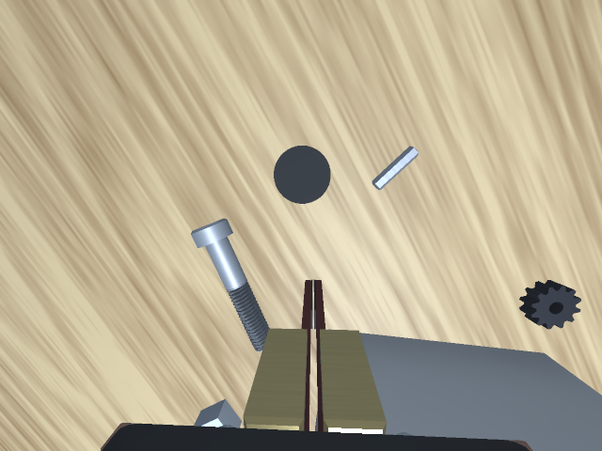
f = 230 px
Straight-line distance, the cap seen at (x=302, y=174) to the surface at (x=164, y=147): 4.0 in.
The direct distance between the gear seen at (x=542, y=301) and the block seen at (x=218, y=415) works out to 9.9 in.
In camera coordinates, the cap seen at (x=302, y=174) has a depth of 5.0 in.
